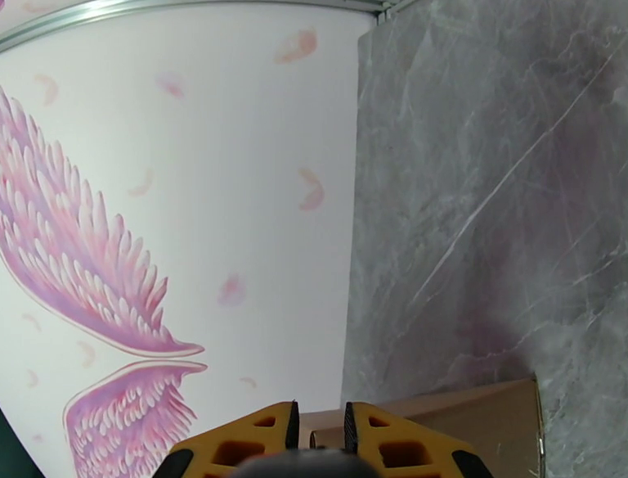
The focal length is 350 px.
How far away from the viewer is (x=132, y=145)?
0.46 meters

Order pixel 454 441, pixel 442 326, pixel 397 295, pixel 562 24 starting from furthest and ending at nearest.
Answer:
pixel 397 295
pixel 442 326
pixel 562 24
pixel 454 441

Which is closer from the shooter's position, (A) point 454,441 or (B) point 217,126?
(A) point 454,441

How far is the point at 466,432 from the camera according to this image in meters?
0.16

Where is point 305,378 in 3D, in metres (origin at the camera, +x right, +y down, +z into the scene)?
(-0.018, 0.273, 0.639)

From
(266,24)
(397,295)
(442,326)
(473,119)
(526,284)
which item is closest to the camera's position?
(526,284)

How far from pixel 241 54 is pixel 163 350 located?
1.703 ft

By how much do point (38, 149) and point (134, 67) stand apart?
0.712 ft

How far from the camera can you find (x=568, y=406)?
15.2 cm

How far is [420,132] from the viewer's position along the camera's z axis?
0.34 m

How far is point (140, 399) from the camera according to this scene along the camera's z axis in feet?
1.90

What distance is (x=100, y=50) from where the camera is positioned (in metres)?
0.40

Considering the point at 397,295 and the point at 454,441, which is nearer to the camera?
the point at 454,441

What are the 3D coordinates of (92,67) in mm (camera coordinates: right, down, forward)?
(-353, -272, 401)

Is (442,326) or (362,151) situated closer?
(442,326)

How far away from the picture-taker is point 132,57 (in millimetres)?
416

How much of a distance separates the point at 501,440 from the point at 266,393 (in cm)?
54.5

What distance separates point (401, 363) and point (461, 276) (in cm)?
17.5

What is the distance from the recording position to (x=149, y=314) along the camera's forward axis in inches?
21.19

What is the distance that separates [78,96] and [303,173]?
400 millimetres

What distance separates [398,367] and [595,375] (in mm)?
296

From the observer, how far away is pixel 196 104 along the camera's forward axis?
18.26 inches

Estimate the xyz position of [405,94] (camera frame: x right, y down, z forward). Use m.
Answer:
(0.104, -0.165, 0.360)
